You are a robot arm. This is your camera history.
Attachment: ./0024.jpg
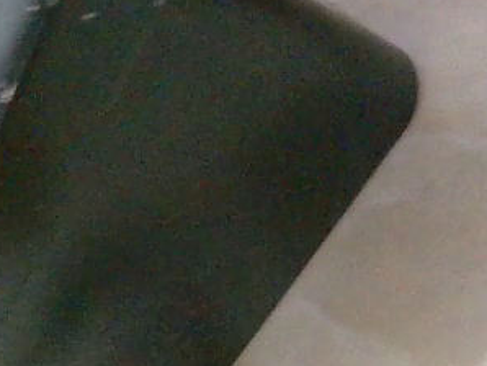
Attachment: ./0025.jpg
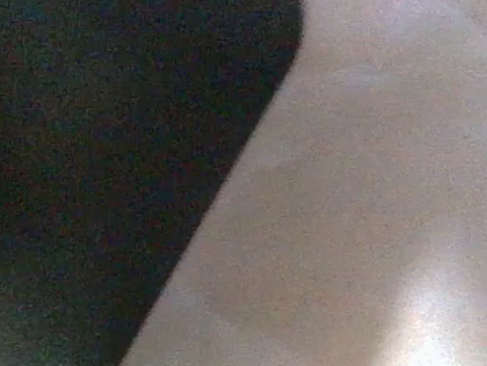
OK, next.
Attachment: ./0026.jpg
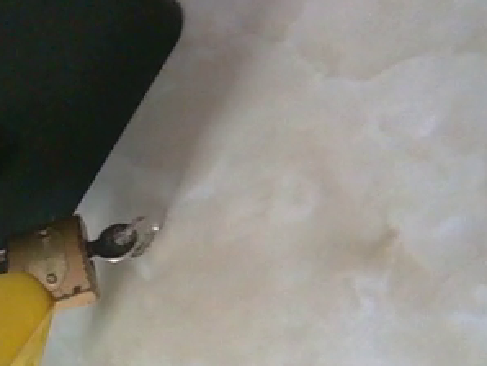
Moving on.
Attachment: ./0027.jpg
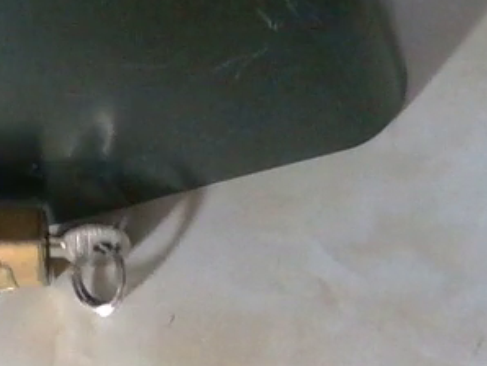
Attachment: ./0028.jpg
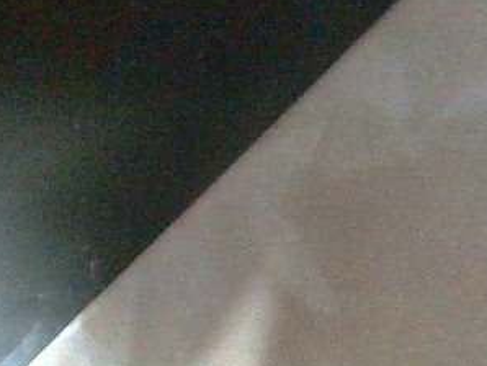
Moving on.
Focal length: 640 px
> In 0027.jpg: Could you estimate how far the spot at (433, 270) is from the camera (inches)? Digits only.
4.3
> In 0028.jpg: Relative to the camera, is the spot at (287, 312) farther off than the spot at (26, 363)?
no
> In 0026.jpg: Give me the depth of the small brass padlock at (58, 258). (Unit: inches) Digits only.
7.6
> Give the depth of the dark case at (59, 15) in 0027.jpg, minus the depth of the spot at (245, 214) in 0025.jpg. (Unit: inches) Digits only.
-1.4
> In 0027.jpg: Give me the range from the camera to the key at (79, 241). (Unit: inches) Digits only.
4.7
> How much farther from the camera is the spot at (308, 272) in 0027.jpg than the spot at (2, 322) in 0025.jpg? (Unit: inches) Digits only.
0.9
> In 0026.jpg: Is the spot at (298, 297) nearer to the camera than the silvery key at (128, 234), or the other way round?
spot at (298, 297)
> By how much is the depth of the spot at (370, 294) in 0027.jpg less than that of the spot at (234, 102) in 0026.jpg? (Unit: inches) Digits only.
3.7
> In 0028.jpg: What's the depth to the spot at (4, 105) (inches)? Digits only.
3.0
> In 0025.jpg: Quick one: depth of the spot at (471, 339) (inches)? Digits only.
3.2
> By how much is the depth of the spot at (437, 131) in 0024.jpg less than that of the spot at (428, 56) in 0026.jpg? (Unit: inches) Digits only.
1.6
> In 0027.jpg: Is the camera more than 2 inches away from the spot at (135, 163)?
yes
